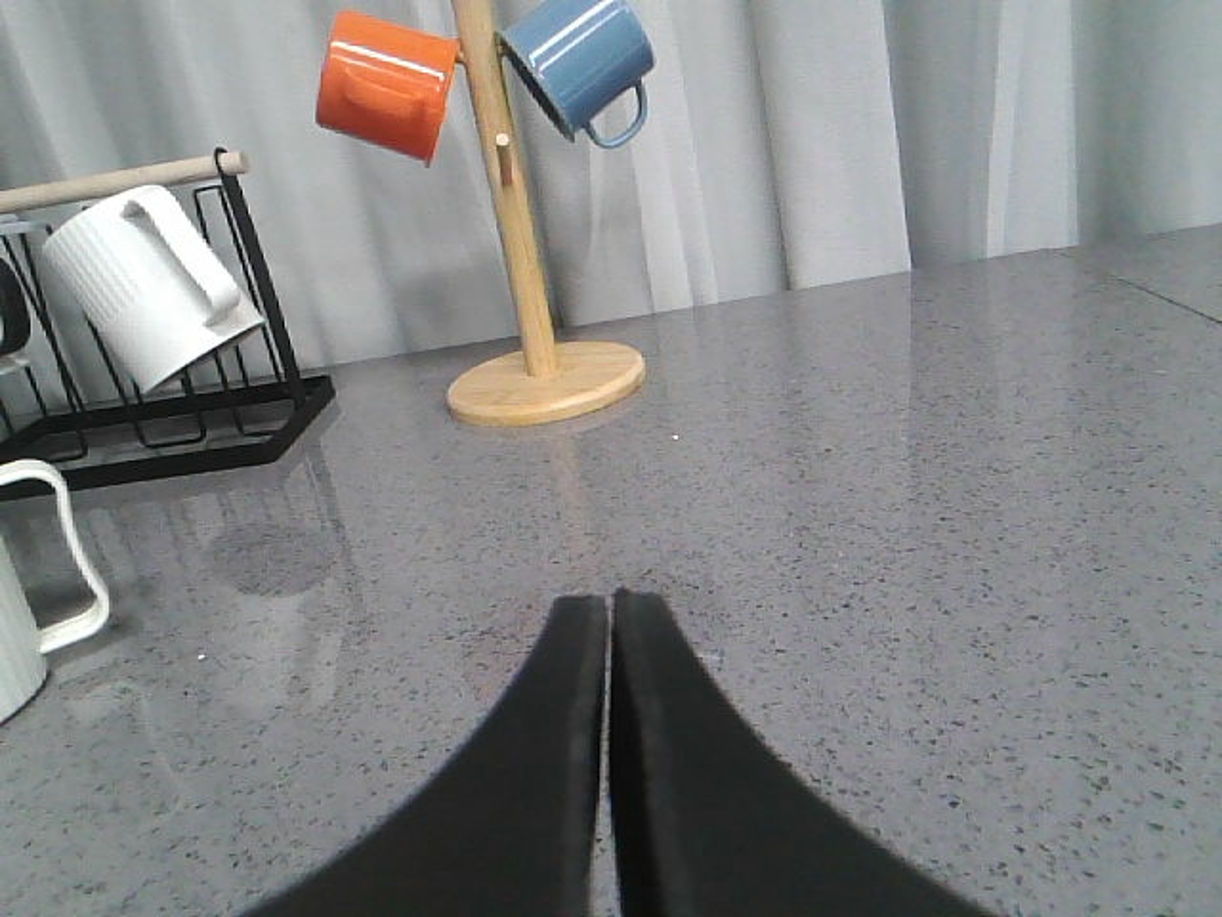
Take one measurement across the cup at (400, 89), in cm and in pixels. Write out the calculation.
True size ≈ 6.8 cm
Opposite edges: (323, 68), (446, 103)
Size in the image = √((446 - 323)² + (103 - 68)²) = 128 px
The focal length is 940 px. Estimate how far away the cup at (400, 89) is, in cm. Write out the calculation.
Depth = focal length × true size / size in the image = 940 × 6.8 / 128 = 49.9 cm
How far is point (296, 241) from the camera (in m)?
0.759
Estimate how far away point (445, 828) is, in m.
0.066
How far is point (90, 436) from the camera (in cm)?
66.5
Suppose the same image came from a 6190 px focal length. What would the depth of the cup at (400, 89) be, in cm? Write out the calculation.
Depth = focal length × true size / size in the image = 6190 × 6.8 / 128 = 328.8 cm
